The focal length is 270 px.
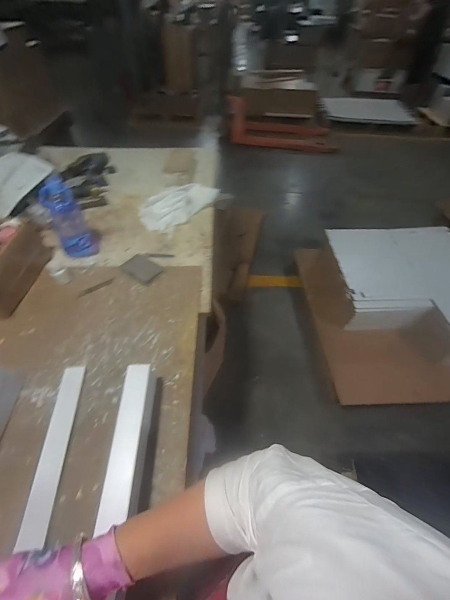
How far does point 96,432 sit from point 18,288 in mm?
446

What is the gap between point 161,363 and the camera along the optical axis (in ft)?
1.932

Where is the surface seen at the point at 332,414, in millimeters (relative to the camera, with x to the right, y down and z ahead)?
(558, 596, 1396)

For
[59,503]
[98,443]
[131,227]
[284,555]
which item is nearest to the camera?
[284,555]

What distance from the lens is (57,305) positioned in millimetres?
702

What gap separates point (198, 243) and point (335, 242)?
3.797 feet

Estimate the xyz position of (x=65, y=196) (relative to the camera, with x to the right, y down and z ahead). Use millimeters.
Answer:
(-415, -268, 695)

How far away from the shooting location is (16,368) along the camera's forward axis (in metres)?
0.580

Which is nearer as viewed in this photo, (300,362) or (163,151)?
(163,151)

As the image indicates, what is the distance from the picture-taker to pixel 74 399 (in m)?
0.535

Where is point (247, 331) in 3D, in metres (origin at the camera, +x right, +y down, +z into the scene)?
(0.141, 0.196, 1.668)

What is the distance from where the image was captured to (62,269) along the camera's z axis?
72.7cm

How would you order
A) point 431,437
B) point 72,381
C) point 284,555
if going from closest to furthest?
point 284,555 < point 72,381 < point 431,437

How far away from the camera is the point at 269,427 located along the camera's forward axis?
4.522 ft

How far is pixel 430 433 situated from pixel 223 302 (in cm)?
131.6

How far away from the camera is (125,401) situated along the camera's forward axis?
454 mm

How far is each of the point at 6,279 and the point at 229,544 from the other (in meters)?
0.725

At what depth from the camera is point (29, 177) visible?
0.897m

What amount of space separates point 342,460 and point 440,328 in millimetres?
876

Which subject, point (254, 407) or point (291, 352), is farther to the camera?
point (291, 352)

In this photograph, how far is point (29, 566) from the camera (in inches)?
9.88

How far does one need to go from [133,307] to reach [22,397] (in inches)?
11.44

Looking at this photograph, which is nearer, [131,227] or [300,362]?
[131,227]
